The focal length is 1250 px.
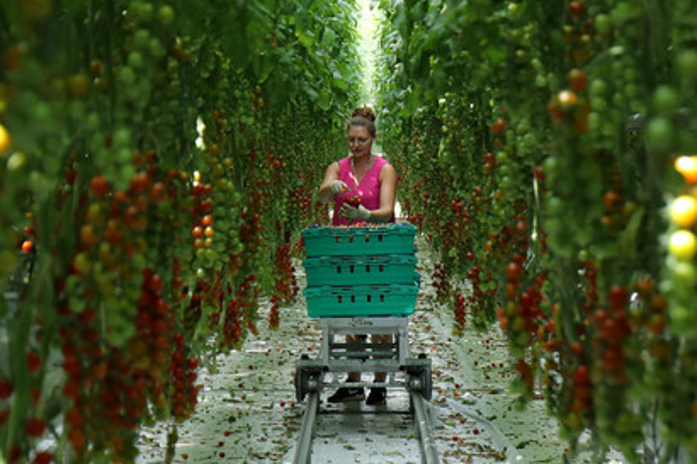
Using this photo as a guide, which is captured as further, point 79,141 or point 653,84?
point 79,141

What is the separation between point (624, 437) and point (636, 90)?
0.62 meters

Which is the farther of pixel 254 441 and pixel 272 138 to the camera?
pixel 272 138

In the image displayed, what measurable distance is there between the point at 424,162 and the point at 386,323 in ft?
19.7

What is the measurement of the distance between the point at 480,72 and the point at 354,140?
285 centimetres

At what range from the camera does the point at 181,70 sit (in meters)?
3.79

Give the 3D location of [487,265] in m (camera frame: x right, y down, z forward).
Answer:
(0.65, 0.16, 5.85)

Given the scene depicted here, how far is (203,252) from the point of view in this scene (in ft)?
14.1

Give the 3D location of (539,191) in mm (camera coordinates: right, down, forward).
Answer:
(541, -116, 3517)

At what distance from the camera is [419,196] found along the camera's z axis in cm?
1533

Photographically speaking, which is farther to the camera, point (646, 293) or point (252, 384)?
point (252, 384)

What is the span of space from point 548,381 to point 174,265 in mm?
1139

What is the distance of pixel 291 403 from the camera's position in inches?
271

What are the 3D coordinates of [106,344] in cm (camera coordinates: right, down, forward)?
(-50, 23, 259)

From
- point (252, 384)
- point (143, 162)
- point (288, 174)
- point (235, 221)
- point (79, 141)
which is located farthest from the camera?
point (288, 174)

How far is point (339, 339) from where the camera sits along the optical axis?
8.24 metres

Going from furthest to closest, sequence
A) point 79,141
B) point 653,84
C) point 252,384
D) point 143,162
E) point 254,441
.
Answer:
point 252,384, point 254,441, point 143,162, point 79,141, point 653,84

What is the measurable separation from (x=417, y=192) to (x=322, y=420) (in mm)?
9308

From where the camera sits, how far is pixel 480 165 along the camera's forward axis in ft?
22.6

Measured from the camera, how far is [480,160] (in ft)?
23.0

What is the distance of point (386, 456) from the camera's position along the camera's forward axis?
5.74 meters

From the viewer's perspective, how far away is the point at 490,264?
548cm

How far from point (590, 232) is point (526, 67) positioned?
133 centimetres
